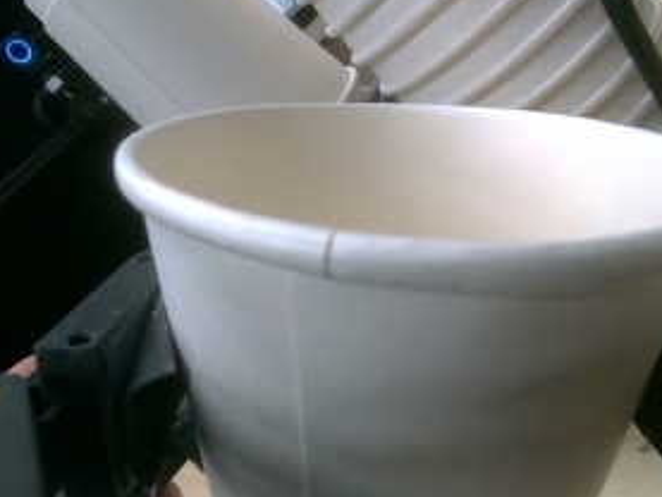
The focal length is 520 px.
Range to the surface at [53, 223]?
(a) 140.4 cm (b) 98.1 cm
(a) 140.4 cm
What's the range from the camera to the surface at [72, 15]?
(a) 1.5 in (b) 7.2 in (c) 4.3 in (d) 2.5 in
(b) 7.2 in
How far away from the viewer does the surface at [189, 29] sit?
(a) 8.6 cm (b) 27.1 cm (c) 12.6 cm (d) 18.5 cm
(d) 18.5 cm
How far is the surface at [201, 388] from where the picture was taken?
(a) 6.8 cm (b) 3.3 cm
(a) 6.8 cm
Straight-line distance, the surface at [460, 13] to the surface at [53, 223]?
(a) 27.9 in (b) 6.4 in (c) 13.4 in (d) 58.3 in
(d) 58.3 in
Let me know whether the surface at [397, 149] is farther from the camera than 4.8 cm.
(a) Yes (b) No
(a) Yes
